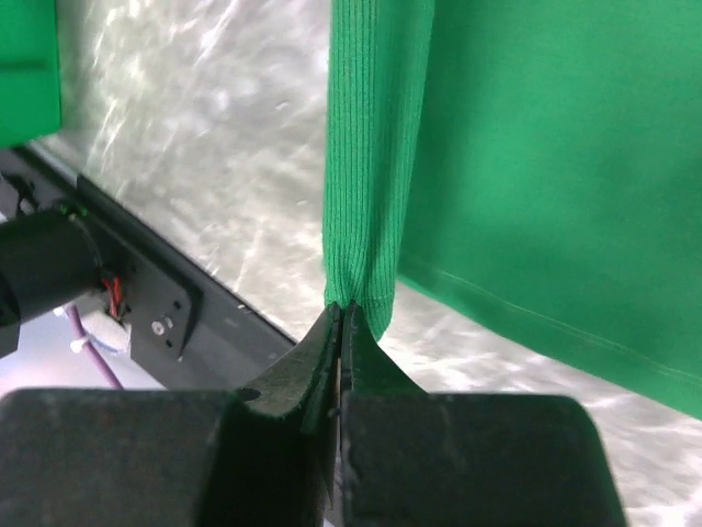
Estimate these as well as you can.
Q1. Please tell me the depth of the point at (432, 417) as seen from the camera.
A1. 3.2 cm

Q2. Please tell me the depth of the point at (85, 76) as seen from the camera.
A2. 24.4 cm

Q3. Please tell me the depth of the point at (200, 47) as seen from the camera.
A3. 19.8 cm

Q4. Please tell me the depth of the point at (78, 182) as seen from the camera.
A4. 28.5 cm

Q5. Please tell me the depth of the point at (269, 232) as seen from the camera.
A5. 22.4 cm

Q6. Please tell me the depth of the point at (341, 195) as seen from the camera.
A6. 14.4 cm

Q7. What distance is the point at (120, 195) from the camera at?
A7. 27.3 cm

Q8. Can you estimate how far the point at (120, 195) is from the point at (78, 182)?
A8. 3.9 cm

